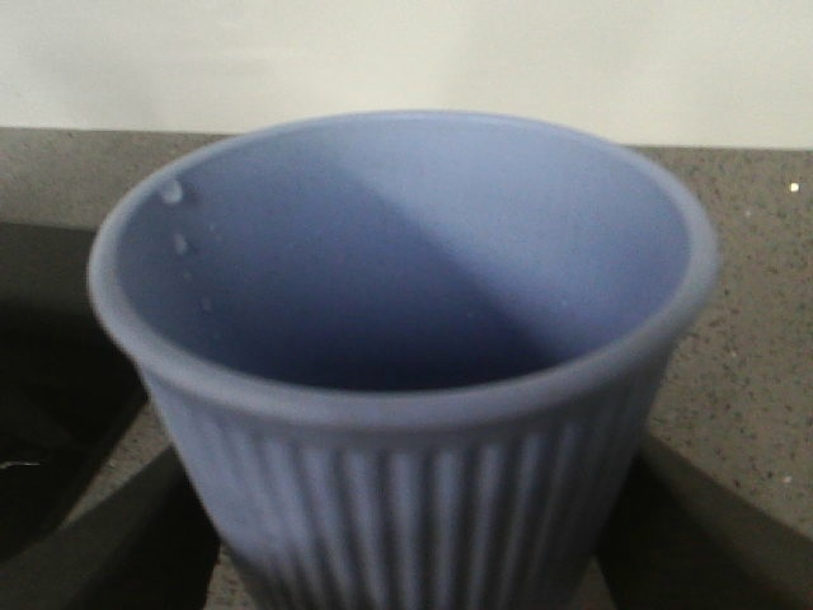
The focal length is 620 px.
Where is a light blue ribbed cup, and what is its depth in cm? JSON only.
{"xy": [399, 324], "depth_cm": 13.1}
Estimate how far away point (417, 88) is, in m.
0.351
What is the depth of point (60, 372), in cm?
27.2
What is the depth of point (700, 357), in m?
0.233
